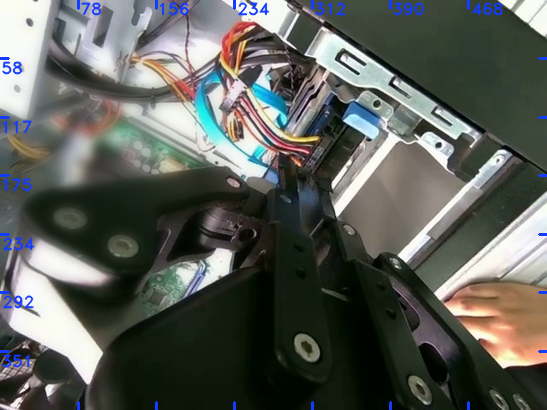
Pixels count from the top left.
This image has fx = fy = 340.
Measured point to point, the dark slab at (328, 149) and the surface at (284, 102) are 6.1 cm apart.
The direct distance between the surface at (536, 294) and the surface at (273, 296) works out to 42.7 cm.
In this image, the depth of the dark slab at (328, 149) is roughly 16.5 cm.
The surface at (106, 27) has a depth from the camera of 23.4 cm.
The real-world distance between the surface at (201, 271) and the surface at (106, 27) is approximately 25.2 cm.
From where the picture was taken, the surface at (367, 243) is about 26.2 cm away.
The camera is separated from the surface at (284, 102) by 21.0 cm.
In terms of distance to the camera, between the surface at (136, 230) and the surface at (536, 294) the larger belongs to the surface at (536, 294).
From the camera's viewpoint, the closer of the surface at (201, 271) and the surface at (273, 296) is the surface at (273, 296).
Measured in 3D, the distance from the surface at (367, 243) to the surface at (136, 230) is 21.6 cm.
